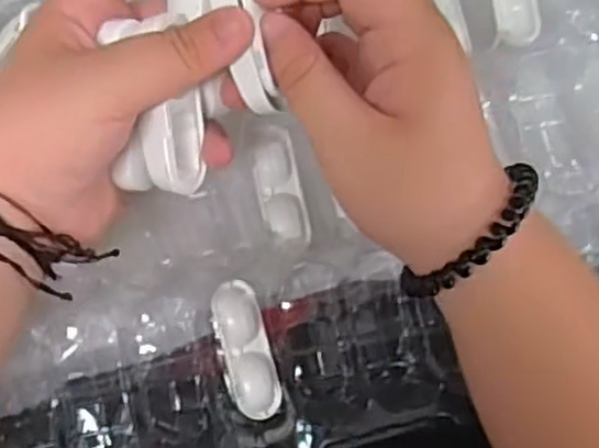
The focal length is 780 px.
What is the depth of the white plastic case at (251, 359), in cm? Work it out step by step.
Endpoints: (228, 281), (263, 421)
Actual size ≈ 6.6 cm
Size in pixels = √((263 − 228)² + (421 − 281)²) = 144 px
Depth = focal length × actual size ÷ size in pixels = 780 × 6.6 ÷ 144 = 35.8 cm
